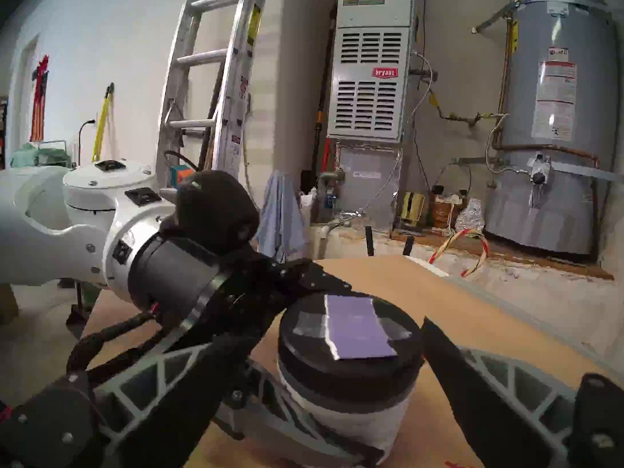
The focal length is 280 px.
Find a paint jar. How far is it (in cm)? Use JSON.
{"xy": [357, 397], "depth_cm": 11.7}
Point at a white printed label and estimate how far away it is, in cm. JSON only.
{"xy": [553, 121], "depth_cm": 111.2}
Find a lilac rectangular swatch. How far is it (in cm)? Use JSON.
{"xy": [355, 334], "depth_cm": 13.6}
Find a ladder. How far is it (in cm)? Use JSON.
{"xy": [223, 125], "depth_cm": 106.2}
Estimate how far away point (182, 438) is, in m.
0.067
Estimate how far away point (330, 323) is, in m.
0.141
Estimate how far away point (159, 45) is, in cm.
147.3
